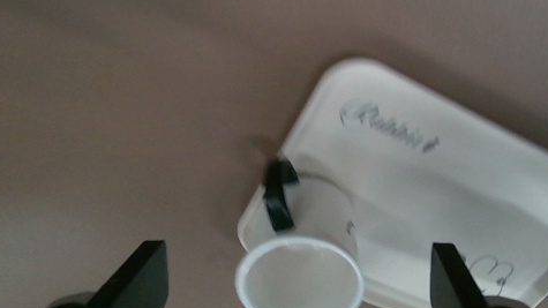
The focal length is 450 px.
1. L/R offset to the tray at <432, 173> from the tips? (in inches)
Right by 4.0 inches.
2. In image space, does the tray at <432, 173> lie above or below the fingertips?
Above.
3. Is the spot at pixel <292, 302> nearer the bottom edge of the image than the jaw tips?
Yes.
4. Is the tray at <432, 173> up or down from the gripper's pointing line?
Down.
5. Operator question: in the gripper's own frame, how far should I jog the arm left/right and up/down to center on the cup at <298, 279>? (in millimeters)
Left by 14 millimeters and down by 113 millimeters.
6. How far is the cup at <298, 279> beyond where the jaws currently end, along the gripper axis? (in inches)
8.2 inches.
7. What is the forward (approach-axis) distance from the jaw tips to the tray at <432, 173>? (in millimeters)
224 millimeters.
